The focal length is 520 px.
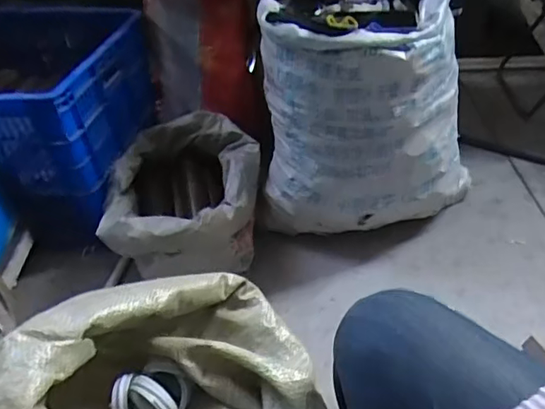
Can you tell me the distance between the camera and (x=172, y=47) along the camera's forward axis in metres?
1.379

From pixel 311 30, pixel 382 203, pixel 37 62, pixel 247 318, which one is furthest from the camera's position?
pixel 37 62

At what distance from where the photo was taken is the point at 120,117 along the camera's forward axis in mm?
1312

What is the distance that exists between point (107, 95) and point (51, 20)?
0.453 meters

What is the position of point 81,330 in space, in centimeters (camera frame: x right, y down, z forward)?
(-16.9, 11.4, 52.2)

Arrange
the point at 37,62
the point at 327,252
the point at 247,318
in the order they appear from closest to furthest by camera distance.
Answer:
the point at 247,318
the point at 327,252
the point at 37,62

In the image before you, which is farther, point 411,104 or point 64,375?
point 411,104

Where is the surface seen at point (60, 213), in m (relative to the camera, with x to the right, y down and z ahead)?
(-0.451, 0.017, 1.239)

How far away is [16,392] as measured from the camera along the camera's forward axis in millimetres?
468

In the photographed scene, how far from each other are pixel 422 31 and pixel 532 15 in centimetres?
77.0

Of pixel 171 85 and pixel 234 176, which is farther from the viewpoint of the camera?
pixel 171 85

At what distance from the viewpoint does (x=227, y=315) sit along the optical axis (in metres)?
0.641

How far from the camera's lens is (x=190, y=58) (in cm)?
140.3

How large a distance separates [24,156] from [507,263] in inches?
41.03

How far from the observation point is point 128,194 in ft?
3.849

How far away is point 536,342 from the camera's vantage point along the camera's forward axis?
896mm

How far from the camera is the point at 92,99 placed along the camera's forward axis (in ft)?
4.065

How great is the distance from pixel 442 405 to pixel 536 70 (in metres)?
1.554

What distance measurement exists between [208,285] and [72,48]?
1228 mm

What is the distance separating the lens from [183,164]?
1.298m

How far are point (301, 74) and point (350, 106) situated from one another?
107 millimetres

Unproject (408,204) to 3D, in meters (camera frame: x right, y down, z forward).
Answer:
(0.292, 0.001, 1.093)

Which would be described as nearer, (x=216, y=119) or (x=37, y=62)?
(x=216, y=119)
